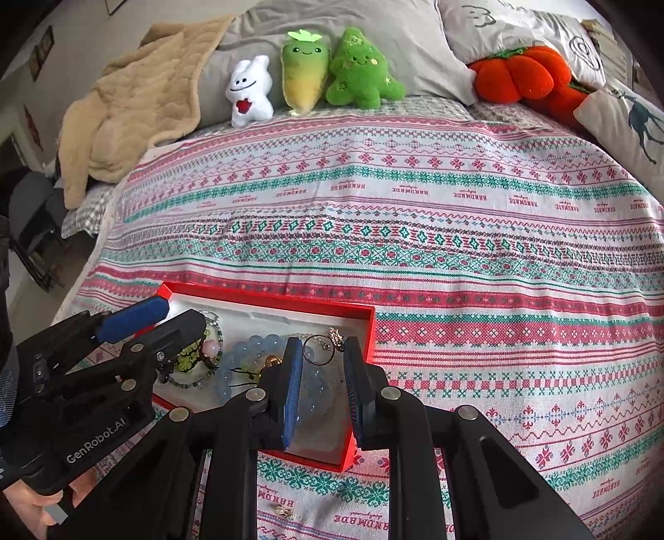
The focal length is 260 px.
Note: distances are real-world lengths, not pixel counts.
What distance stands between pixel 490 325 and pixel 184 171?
1.707 feet

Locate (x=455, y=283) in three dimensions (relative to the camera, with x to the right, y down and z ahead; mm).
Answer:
(107, 2, 189)

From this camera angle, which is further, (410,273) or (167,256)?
(167,256)

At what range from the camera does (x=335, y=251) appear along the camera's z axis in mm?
224

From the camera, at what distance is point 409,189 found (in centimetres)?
26.5

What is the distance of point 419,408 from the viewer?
0.213ft

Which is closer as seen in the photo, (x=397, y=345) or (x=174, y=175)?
(x=397, y=345)

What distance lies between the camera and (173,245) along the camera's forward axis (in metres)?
0.278

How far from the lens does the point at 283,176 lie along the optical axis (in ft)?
1.066

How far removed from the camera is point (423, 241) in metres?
0.224

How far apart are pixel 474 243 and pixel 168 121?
85.6 centimetres

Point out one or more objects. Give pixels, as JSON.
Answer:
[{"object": "thin hoop earring", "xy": [318, 350]}, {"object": "blue bracelet", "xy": [253, 357]}]

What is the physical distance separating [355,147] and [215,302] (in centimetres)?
25.4

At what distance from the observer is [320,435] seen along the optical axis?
0.120m

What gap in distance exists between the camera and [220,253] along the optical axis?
0.258 meters

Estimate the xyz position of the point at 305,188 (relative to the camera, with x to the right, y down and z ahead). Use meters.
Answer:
(-0.024, -0.113, 0.299)

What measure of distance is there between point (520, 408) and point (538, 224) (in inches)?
7.89

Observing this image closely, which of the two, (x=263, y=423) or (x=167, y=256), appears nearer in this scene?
(x=263, y=423)
